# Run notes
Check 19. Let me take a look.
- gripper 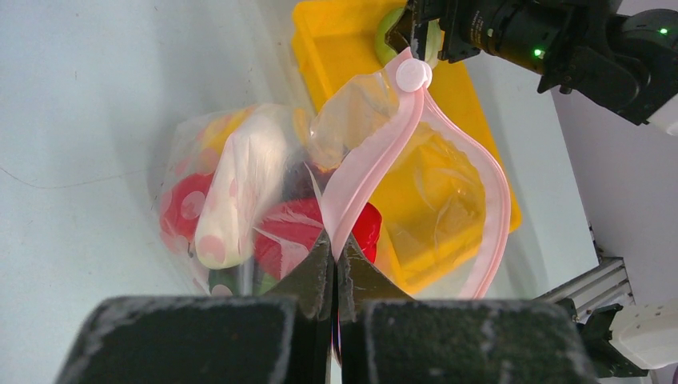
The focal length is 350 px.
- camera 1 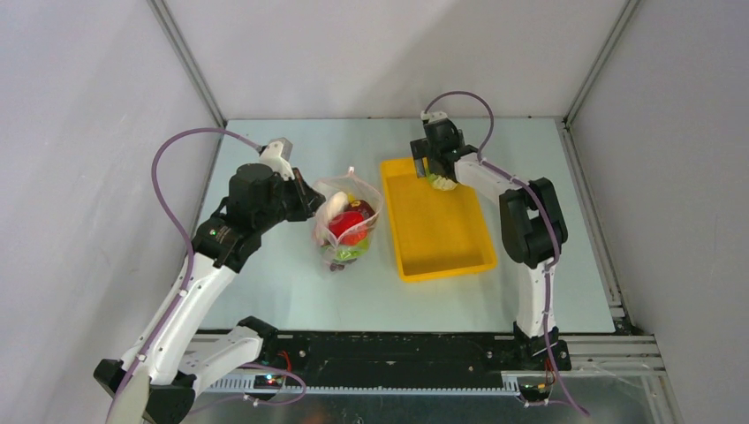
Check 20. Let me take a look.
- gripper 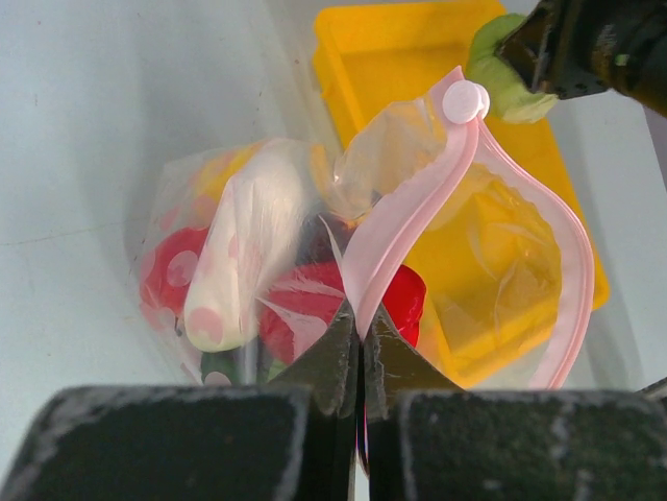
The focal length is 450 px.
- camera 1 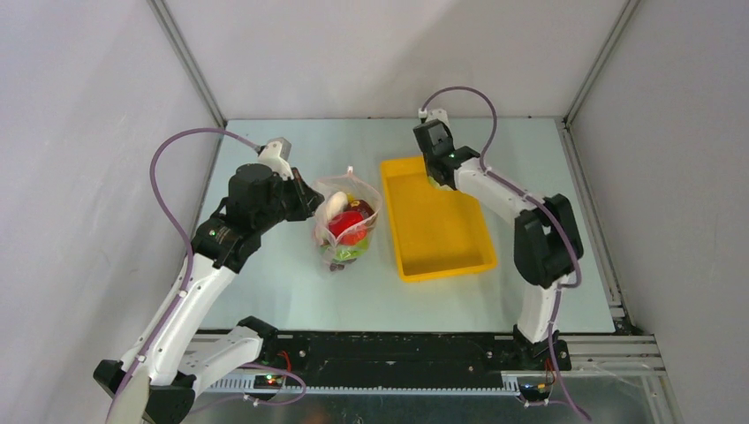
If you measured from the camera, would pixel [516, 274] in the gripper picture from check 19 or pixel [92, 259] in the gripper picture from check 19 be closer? pixel [92, 259] in the gripper picture from check 19
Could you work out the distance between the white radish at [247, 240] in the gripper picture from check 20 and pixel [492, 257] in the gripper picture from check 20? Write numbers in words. thirty-four centimetres
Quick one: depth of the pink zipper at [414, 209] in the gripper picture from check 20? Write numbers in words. fourteen centimetres
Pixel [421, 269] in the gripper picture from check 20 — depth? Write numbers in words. forty-seven centimetres
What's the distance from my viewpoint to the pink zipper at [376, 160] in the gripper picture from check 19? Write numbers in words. thirteen centimetres
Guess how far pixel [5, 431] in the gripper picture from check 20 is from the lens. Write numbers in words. thirty-three centimetres
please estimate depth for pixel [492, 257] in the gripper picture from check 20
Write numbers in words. fifty-one centimetres
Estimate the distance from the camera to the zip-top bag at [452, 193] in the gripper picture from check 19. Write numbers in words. fifty-four centimetres
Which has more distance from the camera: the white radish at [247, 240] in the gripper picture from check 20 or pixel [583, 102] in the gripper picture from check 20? pixel [583, 102] in the gripper picture from check 20
